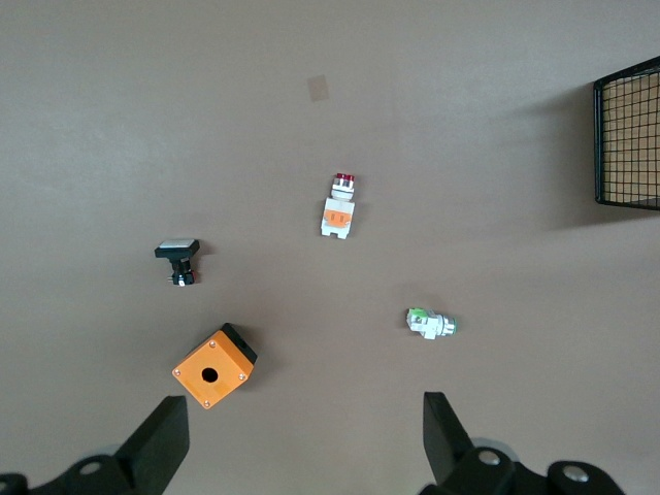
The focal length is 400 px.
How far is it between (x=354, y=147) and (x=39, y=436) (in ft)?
2.14

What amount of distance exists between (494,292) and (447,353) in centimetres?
11.0

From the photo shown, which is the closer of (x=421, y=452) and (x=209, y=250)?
(x=209, y=250)

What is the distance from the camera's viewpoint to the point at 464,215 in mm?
537

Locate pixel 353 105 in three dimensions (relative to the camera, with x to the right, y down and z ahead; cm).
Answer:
(2.6, -18.8, 51.3)

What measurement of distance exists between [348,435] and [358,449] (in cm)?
2.8

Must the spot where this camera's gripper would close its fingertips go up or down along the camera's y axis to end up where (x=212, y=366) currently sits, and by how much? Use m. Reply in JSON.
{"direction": "down", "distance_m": 0.087}

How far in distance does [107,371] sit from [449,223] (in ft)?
1.78

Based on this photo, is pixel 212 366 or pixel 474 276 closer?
pixel 212 366

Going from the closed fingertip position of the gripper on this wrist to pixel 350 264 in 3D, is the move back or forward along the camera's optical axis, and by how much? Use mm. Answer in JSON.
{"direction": "forward", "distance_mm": 390}

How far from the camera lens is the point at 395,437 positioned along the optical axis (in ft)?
1.99

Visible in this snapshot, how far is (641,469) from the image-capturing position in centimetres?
60.6

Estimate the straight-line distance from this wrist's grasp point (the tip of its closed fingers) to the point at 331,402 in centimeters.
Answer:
46.3

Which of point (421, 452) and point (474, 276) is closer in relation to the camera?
point (474, 276)

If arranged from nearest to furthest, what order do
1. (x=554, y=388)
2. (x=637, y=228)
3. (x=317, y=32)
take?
(x=317, y=32) → (x=637, y=228) → (x=554, y=388)

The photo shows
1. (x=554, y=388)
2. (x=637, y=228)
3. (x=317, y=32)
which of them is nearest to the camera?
(x=317, y=32)

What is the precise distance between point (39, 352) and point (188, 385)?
256 mm

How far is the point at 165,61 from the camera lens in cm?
50.7

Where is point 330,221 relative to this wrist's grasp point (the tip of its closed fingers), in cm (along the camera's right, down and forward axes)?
(0.7, -10.2, 35.6)

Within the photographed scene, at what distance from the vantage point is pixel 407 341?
1.886 ft

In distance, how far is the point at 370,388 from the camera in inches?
23.25

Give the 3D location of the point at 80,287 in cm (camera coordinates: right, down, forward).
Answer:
(-36.2, 5.1, 57.0)

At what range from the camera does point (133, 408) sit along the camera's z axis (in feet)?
1.99

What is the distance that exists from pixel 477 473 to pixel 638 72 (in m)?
0.53

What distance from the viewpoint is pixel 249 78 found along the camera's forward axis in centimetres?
50.9

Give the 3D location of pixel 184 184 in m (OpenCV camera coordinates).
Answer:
(-0.201, -0.092, 0.538)

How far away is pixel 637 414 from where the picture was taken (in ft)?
1.93
